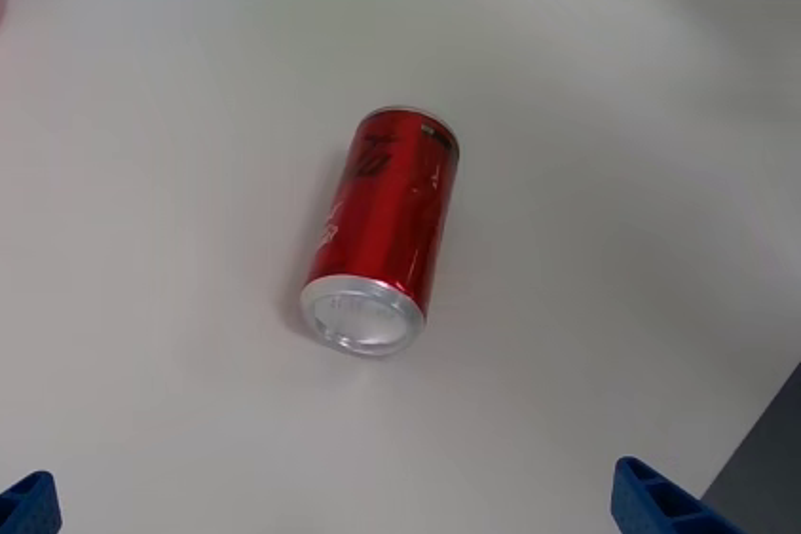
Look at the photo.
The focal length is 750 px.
true length of the can (m) = 0.11
estimated width of the can (m) = 0.05
camera range to the can (m) = 0.30
